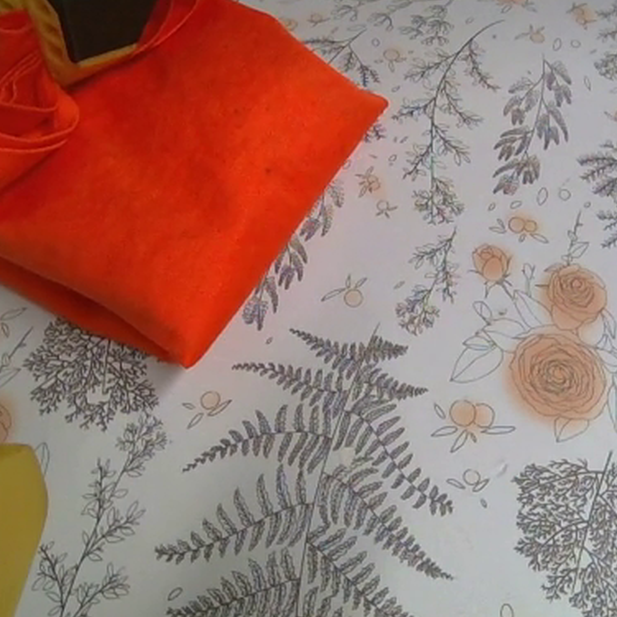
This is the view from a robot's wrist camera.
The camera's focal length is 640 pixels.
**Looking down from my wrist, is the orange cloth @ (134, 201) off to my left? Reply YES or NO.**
YES

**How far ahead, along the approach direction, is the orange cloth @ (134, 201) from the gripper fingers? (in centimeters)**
Estimated 17.4 cm.

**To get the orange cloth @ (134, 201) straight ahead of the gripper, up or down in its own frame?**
The gripper should go down.

